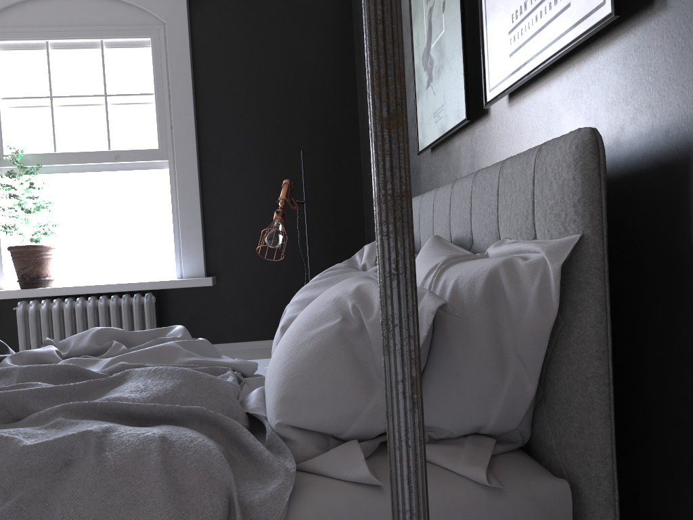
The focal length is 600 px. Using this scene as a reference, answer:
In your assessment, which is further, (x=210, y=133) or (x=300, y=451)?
(x=210, y=133)

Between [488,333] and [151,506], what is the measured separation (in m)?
0.79

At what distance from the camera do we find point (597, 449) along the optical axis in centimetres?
123

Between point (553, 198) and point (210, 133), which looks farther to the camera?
point (210, 133)

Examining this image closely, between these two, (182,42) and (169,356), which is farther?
(182,42)

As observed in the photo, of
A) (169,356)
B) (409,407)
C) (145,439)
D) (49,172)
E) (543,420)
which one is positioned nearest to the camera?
(409,407)

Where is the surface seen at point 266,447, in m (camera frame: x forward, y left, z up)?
(1.42, 0.19, -0.42)

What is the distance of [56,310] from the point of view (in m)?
4.67

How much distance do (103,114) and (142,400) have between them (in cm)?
397

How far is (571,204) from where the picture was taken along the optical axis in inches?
49.0

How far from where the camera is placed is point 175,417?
4.91 ft

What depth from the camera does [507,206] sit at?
1.56m

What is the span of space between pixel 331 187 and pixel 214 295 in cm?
138

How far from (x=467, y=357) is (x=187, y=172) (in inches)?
160

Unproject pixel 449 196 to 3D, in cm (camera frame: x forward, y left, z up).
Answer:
(211, -36, 27)

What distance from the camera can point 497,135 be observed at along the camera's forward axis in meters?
2.05

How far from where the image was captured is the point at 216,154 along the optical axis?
513cm

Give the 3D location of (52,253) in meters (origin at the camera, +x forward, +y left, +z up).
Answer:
(4.80, 2.35, 0.15)

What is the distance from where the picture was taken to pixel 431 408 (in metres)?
1.41

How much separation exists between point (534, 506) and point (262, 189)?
14.0 feet

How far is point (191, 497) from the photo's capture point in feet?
3.85

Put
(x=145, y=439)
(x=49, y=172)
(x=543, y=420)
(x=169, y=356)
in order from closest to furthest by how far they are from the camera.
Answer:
(x=145, y=439)
(x=543, y=420)
(x=169, y=356)
(x=49, y=172)

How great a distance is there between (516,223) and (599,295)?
344 mm
